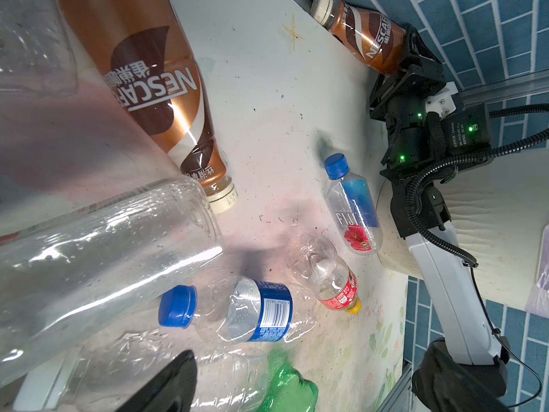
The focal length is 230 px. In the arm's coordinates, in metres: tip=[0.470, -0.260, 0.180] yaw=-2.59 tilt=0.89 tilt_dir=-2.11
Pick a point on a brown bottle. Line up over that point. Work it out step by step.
Brown bottle: pixel (130, 35)
Spot straight below the gripper: (166, 274)
Error right in the image ≈ -0.028 m
Error up in the image ≈ 0.145 m
Image right, in the arm's axes = (cos(yaw), sin(yaw)) = (cos(-2.59), sin(-2.59)) = (-0.852, -0.524)
Image up, in the arm's axes = (-sin(yaw), cos(yaw)) = (0.524, -0.852)
Move = error right * image right + error up * image up = -0.028 * (-0.852, -0.524) + 0.145 * (0.524, -0.852) = (0.100, -0.109) m
Goal = tip + move = (0.470, -0.260) + (0.100, -0.109) = (0.570, -0.369) m
Length of the move = sqrt(0.100^2 + (-0.109)^2) = 0.148 m
Already lined up (within 0.02 m)? 0.148 >= 0.02, so no
